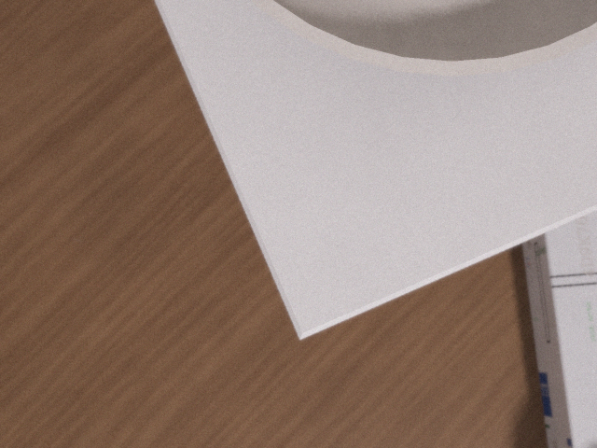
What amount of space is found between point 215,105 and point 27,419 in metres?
0.285

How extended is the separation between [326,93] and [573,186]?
58 mm

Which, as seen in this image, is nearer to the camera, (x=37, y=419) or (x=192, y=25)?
(x=192, y=25)

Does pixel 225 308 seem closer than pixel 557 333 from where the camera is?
No

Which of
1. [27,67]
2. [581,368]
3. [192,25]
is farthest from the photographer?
[27,67]

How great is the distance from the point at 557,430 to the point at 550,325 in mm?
52

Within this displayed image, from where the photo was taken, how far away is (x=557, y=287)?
1.228 ft

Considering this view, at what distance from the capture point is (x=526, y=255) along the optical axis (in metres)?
0.410

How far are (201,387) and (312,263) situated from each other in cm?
25.2

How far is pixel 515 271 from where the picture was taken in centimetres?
41.4

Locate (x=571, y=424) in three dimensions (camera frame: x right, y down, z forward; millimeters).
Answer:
(127, 93, 364)

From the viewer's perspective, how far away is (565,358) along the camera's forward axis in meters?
0.369

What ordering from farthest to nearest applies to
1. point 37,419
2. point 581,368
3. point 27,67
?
point 27,67, point 37,419, point 581,368

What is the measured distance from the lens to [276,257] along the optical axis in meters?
0.169

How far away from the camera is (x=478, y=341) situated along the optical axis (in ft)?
1.340

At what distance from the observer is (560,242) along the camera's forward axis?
1.240ft

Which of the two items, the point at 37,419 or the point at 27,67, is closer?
the point at 37,419

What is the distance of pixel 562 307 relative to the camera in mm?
373

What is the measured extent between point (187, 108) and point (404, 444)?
0.211 m

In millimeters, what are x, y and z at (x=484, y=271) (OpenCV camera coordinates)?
(98, 25, 414)

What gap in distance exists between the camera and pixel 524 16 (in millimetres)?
167

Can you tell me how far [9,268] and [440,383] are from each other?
0.233 m

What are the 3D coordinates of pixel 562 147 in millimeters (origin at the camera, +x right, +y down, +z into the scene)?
(58, -17, 173)
